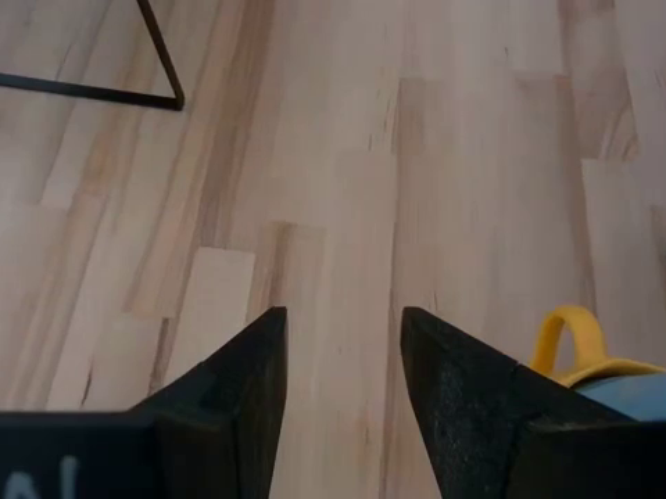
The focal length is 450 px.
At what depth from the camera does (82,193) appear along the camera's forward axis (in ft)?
1.039

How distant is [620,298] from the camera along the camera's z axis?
31.1 cm

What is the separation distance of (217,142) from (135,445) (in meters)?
0.327

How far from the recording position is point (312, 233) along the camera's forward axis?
31.5 centimetres

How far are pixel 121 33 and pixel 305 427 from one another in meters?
0.348

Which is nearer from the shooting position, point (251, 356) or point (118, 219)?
point (251, 356)

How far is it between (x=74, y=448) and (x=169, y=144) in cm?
33.2

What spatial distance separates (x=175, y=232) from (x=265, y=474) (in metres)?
0.256

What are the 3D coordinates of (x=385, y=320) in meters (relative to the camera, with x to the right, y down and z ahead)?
(0.034, 0.047, 0.296)

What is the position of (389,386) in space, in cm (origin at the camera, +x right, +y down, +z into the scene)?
(3.5, 8.5, 28.2)

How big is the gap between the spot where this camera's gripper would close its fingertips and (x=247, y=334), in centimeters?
3.1

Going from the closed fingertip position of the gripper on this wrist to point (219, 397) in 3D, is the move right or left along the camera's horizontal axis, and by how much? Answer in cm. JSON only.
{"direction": "left", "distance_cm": 2.1}

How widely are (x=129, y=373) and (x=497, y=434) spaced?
0.264 m

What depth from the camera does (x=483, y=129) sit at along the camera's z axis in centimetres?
35.4

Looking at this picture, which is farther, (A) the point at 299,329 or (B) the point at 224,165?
(B) the point at 224,165

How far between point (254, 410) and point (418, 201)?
10.91 inches

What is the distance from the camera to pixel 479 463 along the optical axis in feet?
0.230

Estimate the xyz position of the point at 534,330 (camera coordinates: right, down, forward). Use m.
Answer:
(0.132, 0.053, 0.300)

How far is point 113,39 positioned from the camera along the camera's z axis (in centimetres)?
36.8

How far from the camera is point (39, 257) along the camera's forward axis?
29.8cm

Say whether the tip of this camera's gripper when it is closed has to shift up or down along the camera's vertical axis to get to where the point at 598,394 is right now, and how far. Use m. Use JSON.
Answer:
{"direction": "down", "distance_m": 0.033}

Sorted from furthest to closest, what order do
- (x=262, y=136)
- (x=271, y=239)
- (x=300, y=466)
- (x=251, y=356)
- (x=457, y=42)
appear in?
(x=457, y=42) → (x=262, y=136) → (x=271, y=239) → (x=300, y=466) → (x=251, y=356)

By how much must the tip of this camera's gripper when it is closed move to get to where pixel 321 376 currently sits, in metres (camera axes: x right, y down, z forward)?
(-0.012, 0.059, 0.171)

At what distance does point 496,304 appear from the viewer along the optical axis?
305 millimetres

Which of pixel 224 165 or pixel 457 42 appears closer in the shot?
pixel 224 165

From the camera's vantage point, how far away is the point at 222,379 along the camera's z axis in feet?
0.224

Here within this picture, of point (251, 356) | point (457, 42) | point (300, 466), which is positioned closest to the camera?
point (251, 356)
